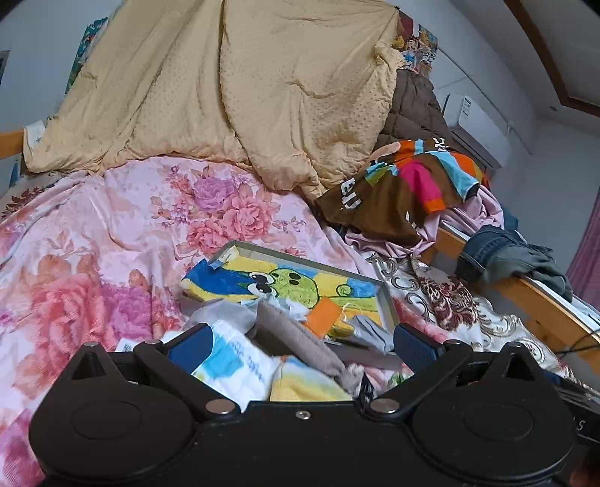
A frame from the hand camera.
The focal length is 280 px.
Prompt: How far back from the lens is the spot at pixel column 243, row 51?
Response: 84cm.

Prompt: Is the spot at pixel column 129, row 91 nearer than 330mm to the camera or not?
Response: Nope.

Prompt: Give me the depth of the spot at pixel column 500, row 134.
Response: 159cm.

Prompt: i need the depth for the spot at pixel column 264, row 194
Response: 79cm.

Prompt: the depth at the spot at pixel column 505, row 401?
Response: 5cm.

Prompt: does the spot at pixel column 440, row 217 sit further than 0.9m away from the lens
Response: Nope.

